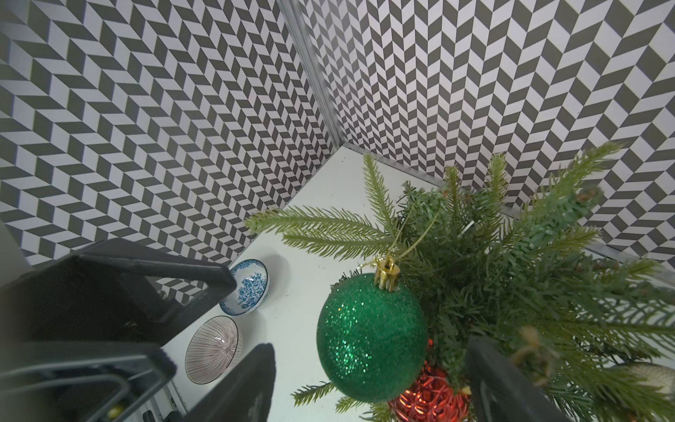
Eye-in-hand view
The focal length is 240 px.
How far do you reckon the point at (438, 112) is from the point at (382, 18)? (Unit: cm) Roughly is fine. About 18 cm apart.
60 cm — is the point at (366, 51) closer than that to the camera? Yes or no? yes
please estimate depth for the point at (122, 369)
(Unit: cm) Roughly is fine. It's roughly 8 cm from the lens.
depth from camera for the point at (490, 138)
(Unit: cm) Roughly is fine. Somewhere near 42 cm.
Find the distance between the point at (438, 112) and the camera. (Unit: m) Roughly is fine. 0.45 m from the camera.
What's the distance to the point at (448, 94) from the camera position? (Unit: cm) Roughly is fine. Depth: 42 cm.
